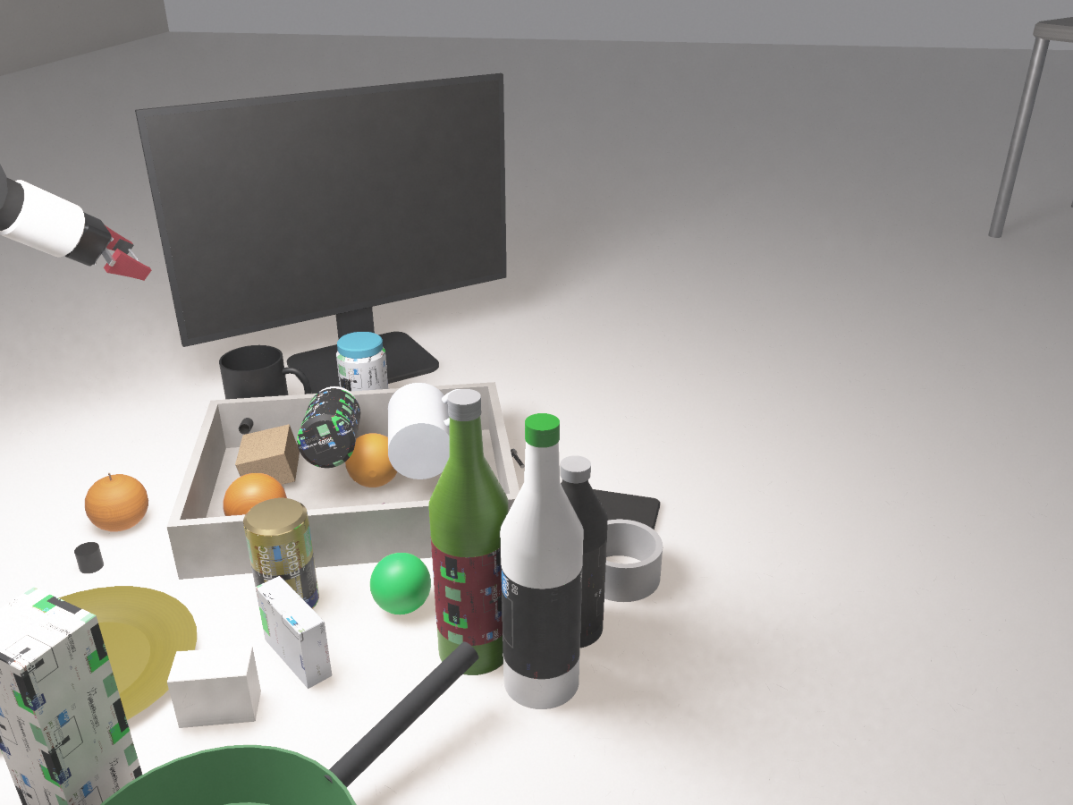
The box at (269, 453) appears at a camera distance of 4.0 ft.
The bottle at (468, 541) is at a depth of 2.9 ft.
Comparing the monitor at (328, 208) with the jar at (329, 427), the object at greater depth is the monitor.
